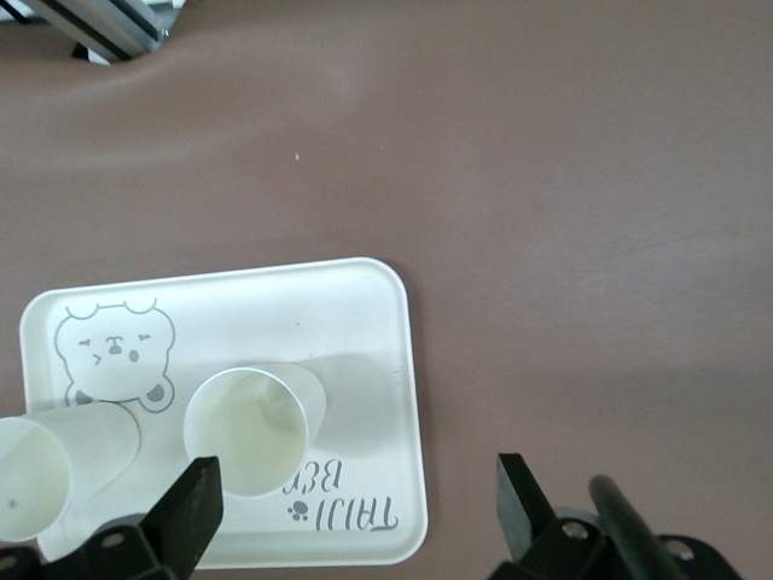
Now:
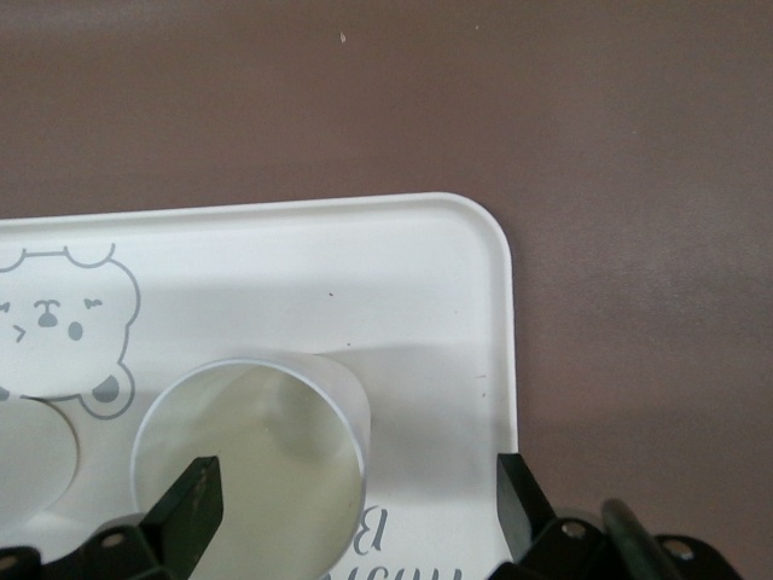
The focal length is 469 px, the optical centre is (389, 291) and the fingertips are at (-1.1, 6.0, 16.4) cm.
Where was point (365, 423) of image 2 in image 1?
[321, 406]
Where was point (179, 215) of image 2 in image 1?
[197, 279]
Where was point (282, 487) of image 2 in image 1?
[270, 446]
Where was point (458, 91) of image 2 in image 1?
[372, 189]
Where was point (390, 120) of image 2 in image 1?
[330, 210]
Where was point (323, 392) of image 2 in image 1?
[291, 389]
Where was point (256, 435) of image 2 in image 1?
[254, 416]
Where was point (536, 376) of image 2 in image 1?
[430, 369]
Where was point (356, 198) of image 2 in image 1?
[310, 263]
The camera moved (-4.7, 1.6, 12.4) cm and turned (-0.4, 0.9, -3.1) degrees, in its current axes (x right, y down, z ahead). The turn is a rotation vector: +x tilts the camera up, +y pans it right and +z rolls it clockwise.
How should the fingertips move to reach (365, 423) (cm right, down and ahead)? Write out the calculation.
In image 1: (321, 406)
Lens distortion: small
Without the rotation = (321, 406) rotated by (0.4, -0.9, 3.1) degrees = (308, 399)
Disparity in x = 308 - 365 = -57 px
Pixels from centre = 308 - 389 = -81 px
Depth = (focal length * move right - pixels from centre * move ahead) / disparity = (469 * (-4.7) - (-81) * 12.4) / (-57) = (-2204.3 - (-1004.4)) / (-57) = -1199.9 / (-57) = 21.1 cm
Right of the camera = (x - centre x) * depth / focal length = (365 - 389) * 21.1 / 469 = -1.1 cm
Down from the camera = (y - centre y) * depth / focal length = (423 - 291) * 21.1 / 469 = 5.9 cm
Offset = (right, down, depth) - fingertips = (-1.1, 5.9, 21.1) - (-1.1, 6.0, 16.4) = (0.0, -0.1, 4.7) cm
Would the fingertips close on that exact spot? no
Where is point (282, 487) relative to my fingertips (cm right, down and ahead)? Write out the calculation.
In image 1: (270, 446)
Lens distortion: small
Without the rotation = (270, 446) rotated by (0.4, -0.9, 3.1) degrees = (254, 436)
Disparity in y = 436 - 487 = -51 px
Pixels from centre = 436 - 291 = 145 px
Depth = (focal length * move down - pixels from centre * move ahead) / disparity = (469 * 1.6 - 145 * 12.4) / (-51) = (750.4 - 1798) / (-51) = -1047.6 / (-51) = 20.5 cm
Right of the camera = (x - centre x) * depth / focal length = (282 - 389) * 20.5 / 469 = -4.7 cm
Down from the camera = (y - centre y) * depth / focal length = (487 - 291) * 20.5 / 469 = 8.6 cm
Offset = (right, down, depth) - fingertips = (-4.7, 8.6, 20.5) - (-1.1, 6.0, 16.4) = (-3.6, 2.6, 4.1) cm
Would the fingertips close on that exact spot? no
